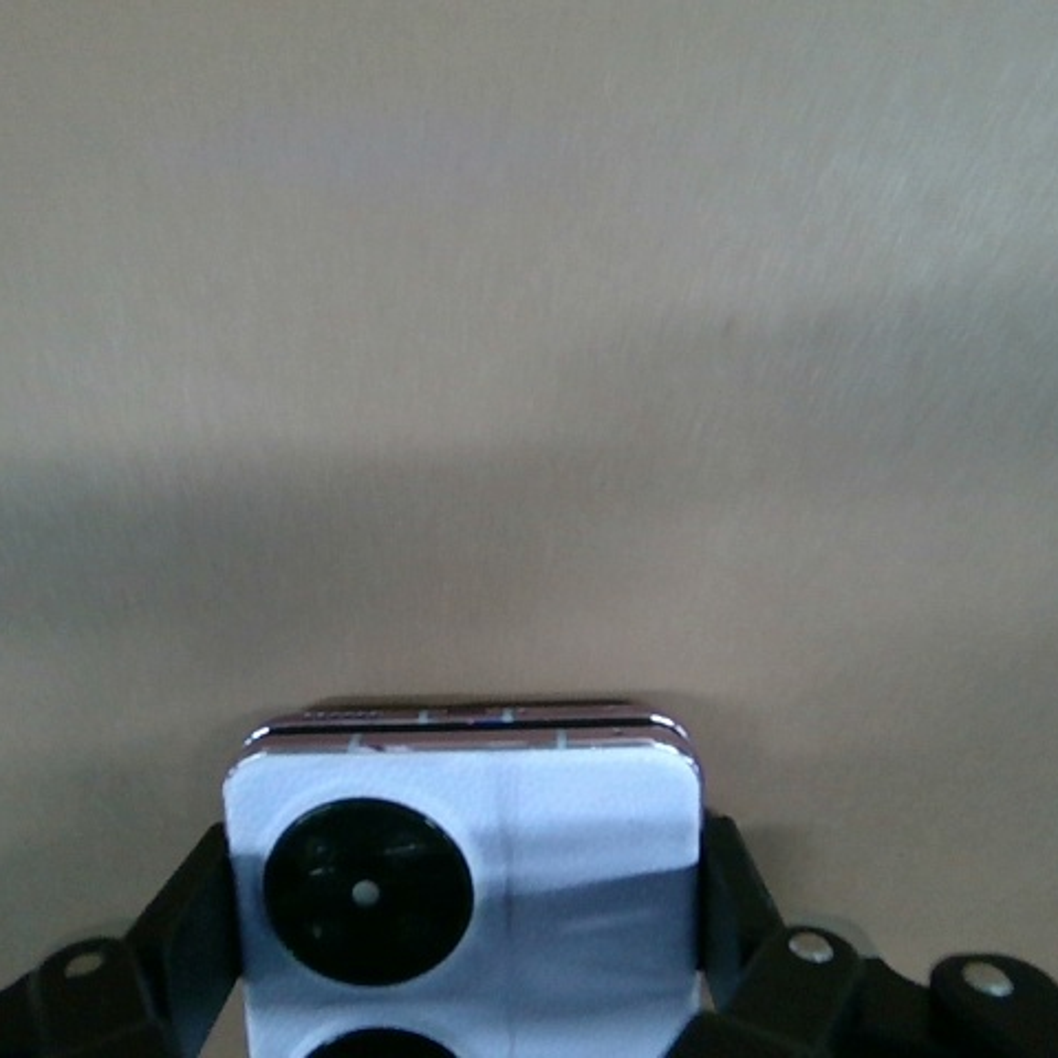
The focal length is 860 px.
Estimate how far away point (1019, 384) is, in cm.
12.9
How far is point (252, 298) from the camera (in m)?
0.132
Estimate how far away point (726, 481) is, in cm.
13.4
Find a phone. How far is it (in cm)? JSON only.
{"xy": [468, 882], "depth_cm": 12.8}
